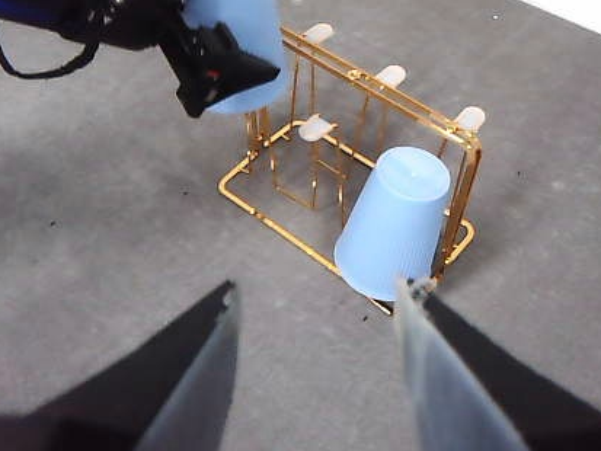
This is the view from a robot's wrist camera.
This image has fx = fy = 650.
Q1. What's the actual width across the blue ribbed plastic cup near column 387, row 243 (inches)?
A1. 3 inches

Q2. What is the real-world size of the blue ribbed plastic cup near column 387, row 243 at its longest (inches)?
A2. My estimate is 5 inches.

